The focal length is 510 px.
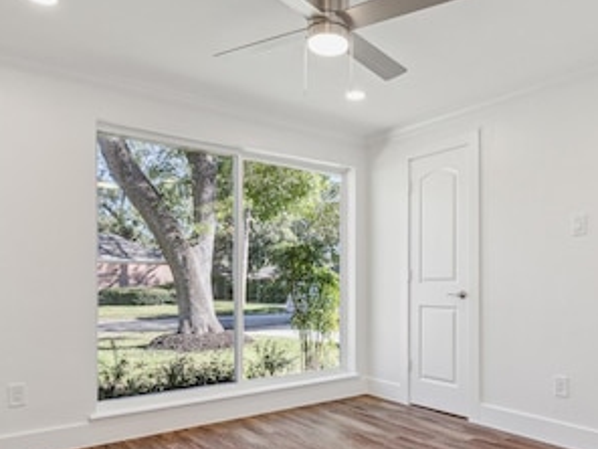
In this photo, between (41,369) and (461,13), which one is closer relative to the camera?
(461,13)

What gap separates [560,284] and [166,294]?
2651mm

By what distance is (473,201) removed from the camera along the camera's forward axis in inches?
142

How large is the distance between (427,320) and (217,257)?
5.57 ft

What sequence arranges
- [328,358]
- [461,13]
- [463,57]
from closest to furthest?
[461,13]
[463,57]
[328,358]

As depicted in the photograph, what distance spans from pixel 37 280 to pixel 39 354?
17.2 inches

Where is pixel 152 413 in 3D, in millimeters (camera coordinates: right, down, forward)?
(-947, 1260, 3365)

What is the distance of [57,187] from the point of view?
327 centimetres

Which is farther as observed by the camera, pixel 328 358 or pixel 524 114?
pixel 328 358

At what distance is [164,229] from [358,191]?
1.73m

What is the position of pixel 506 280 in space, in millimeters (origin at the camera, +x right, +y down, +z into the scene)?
(1428, 389, 3346)

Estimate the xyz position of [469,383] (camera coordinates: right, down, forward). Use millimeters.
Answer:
(1244, 1156, 3485)

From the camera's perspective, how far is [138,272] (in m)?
3.61

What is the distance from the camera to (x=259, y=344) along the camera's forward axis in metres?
4.07

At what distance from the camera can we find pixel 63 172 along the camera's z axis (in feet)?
10.8

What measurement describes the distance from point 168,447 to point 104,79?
232cm

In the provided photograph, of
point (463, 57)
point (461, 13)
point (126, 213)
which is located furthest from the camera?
point (126, 213)

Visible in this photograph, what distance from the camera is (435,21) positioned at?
2.57m

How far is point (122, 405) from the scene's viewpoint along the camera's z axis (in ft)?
11.1

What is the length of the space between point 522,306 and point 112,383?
110 inches

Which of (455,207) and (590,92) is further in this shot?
(455,207)

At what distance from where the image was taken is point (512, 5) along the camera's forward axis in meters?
2.40

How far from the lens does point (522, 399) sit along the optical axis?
3.14 meters
